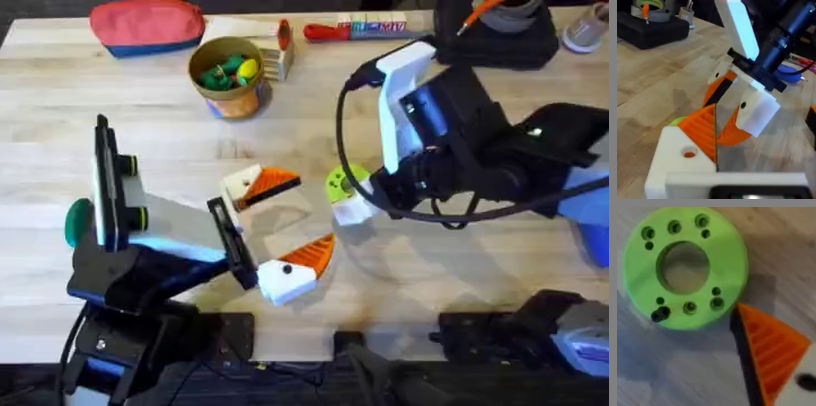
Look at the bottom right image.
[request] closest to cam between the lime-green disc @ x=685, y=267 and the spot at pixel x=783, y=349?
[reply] The spot at pixel x=783, y=349, it seems.
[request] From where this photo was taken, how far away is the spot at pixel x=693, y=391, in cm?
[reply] About 26 centimetres from the camera.
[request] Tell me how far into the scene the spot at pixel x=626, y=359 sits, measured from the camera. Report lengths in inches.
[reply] I'd estimate 10 inches.
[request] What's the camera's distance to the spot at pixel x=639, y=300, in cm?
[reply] Around 23 centimetres.
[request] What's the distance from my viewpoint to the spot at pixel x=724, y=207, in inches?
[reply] Maybe 9 inches.
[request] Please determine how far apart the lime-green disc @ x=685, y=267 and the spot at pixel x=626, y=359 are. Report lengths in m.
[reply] Approximately 0.09 metres.
